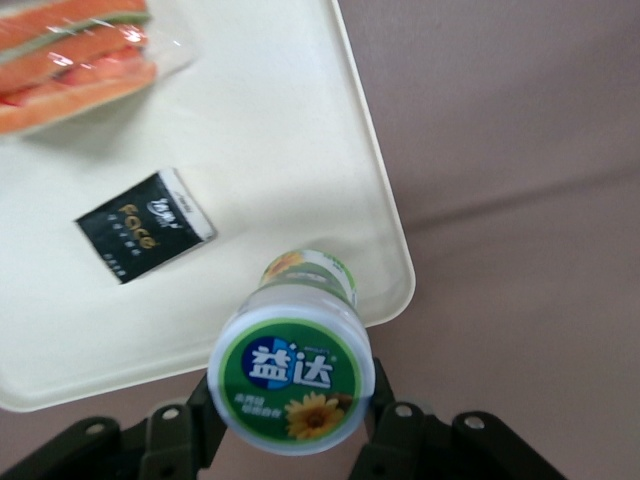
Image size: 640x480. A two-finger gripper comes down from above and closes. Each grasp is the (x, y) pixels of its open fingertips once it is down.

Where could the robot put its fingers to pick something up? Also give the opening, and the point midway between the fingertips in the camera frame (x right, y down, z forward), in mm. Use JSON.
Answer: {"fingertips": [[119, 182], [181, 263]], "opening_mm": 71, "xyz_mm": [-124, -12, 275]}

